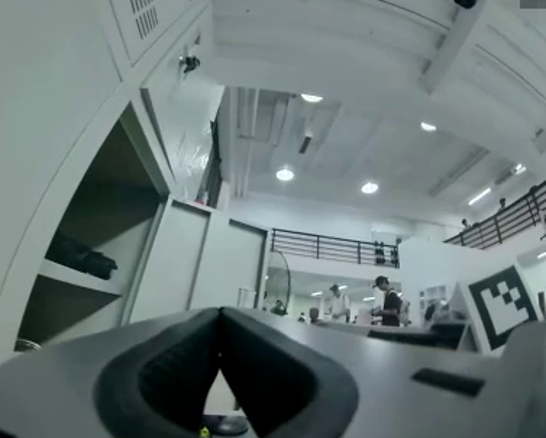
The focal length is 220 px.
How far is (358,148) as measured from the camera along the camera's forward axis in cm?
464.4

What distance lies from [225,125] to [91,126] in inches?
172.72

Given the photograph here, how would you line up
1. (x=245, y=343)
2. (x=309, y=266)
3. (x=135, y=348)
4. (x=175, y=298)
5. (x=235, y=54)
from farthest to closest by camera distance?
1. (x=309, y=266)
2. (x=235, y=54)
3. (x=175, y=298)
4. (x=245, y=343)
5. (x=135, y=348)

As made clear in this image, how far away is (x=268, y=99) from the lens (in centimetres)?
378.4

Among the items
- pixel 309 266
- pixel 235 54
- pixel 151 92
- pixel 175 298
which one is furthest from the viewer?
pixel 309 266

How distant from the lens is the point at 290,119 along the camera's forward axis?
13.715 feet

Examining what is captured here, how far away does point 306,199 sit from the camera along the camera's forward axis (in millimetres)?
6352

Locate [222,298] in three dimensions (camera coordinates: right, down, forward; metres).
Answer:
(-0.100, 0.166, 0.434)

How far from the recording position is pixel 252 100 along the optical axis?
12.277 ft

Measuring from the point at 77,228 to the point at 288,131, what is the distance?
4525 mm

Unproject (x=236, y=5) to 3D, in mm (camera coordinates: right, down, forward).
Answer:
(-156, -1429, 1080)

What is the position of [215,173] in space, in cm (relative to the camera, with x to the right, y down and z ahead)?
(-132.0, -106.5, 486.7)

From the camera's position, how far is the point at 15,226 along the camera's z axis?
0.298ft

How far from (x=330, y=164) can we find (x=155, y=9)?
5.280 m

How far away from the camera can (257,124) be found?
4304 millimetres

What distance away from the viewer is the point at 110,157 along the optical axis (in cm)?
32.3

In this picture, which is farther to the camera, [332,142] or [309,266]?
[309,266]

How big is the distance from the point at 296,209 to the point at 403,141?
3.132m

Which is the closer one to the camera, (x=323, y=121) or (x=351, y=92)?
(x=351, y=92)

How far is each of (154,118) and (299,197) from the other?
614.3cm

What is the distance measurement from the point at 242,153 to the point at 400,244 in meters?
5.083

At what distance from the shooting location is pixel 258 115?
13.465ft

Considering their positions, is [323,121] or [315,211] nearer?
[323,121]
